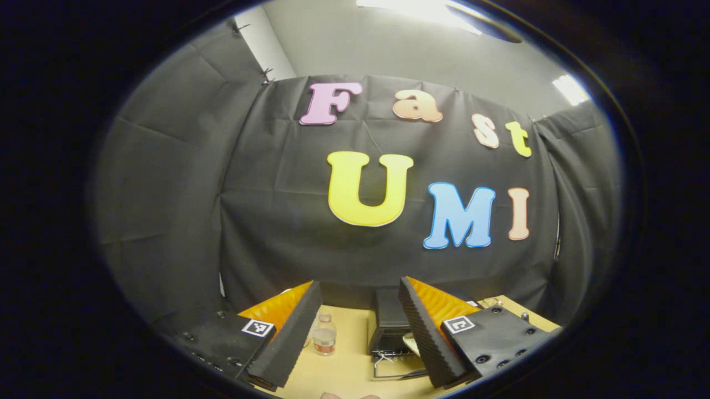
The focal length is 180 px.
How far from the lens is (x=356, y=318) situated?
58.7 centimetres

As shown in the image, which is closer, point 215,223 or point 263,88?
point 215,223

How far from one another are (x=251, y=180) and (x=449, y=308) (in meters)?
0.86

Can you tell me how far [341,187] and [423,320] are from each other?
0.67 meters

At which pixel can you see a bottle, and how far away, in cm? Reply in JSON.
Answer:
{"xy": [324, 334], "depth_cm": 32.0}

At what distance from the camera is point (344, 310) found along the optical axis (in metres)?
0.66

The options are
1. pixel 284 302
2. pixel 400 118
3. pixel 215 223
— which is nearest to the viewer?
pixel 284 302

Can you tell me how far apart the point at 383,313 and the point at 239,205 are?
0.76m

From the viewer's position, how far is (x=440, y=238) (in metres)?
0.68

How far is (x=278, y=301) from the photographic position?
100mm

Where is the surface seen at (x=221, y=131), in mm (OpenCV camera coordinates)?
(-662, -411, 623)

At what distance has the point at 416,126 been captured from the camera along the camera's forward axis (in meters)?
0.73

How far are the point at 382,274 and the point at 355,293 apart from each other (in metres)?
0.16

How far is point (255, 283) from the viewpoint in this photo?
2.290 ft

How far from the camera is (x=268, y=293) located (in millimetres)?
703

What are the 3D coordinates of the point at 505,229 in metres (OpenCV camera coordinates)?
(0.773, 0.147, 0.653)

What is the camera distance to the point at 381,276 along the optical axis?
68.2 centimetres

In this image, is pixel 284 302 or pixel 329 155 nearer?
pixel 284 302
